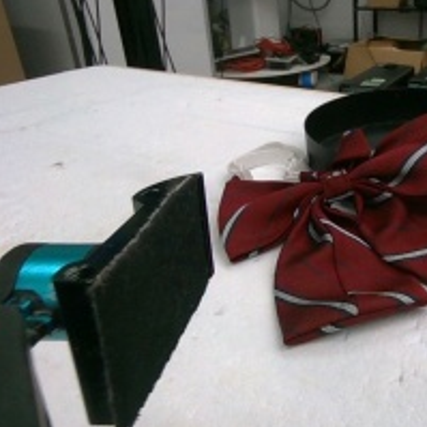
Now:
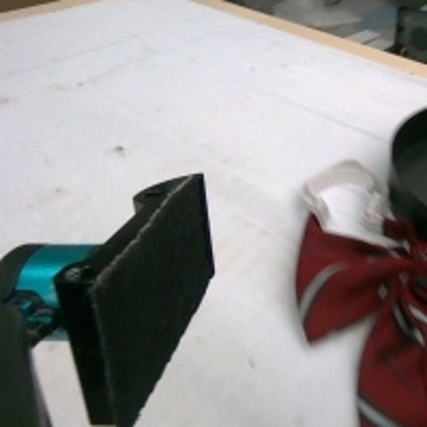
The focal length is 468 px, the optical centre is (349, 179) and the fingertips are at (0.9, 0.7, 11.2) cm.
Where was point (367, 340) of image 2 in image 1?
[283, 250]
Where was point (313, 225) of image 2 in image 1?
[234, 180]
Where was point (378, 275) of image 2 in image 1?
[290, 199]
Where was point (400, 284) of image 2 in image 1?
[311, 204]
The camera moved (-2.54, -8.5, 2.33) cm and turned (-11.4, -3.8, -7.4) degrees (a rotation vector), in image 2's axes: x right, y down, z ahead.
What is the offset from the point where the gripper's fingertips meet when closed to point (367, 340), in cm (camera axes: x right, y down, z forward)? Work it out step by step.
In image 1: (283, 250)
Lens distortion: small
Corrected for the turn = (283, 250) rotated by (11.4, 3.8, 7.4) degrees = (312, 149)
Disparity in y = 149 - 340 = -191 px
Pixels from centre = 149 - 179 = -30 px
Depth = (focal length * move down - pixels from centre * move ahead) / disparity = (468 * (-8.5) - (-30) * 2.33) / (-191) = (-3978 - (-69.9)) / (-191) = -3908.1 / (-191) = 20.5 cm
Right of the camera = (x - centre x) * depth / focal length = (367 - 349) * 20.5 / 468 = 0.8 cm
Down from the camera = (y - centre y) * depth / focal length = (340 - 179) * 20.5 / 468 = 7.1 cm
From the fingertips = (right, down, depth) - fingertips = (0.8, 7.1, 20.5) - (0.9, 0.7, 11.2) = (-0.1, 6.4, 9.3) cm
Between the fingers? no
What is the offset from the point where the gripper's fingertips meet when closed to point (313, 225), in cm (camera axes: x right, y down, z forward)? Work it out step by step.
In image 1: (234, 180)
Lens distortion: small
Corrected for the turn = (234, 180) rotated by (11.4, 3.8, 7.4) degrees = (271, 73)
Disparity in y = 73 - 225 = -152 px
Pixels from centre = 73 - 179 = -106 px
Depth = (focal length * move down - pixels from centre * move ahead) / disparity = (468 * (-8.5) - (-106) * 2.33) / (-152) = (-3978 - (-246.98)) / (-152) = -3731.02 / (-152) = 24.5 cm
Right of the camera = (x - centre x) * depth / focal length = (313 - 349) * 24.5 / 468 = -1.9 cm
Down from the camera = (y - centre y) * depth / focal length = (225 - 179) * 24.5 / 468 = 2.4 cm
From the fingertips = (right, down, depth) - fingertips = (-1.9, 2.4, 24.5) - (0.9, 0.7, 11.2) = (-2.8, 1.7, 13.3) cm
Between the fingers? no
